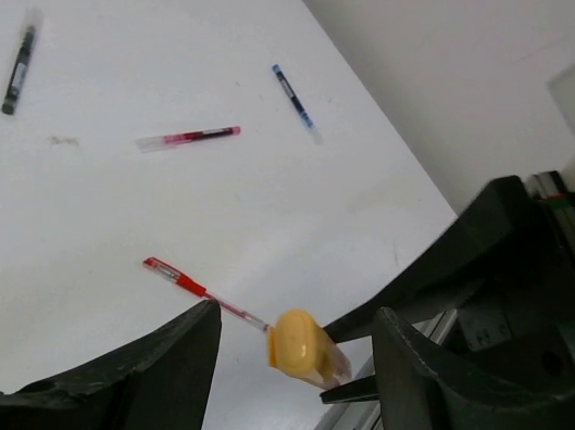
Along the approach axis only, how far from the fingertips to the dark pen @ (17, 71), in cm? 31.8cm.
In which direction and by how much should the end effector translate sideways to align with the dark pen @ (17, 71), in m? Left 0.279m.
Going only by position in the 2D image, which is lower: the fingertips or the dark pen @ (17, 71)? The fingertips.
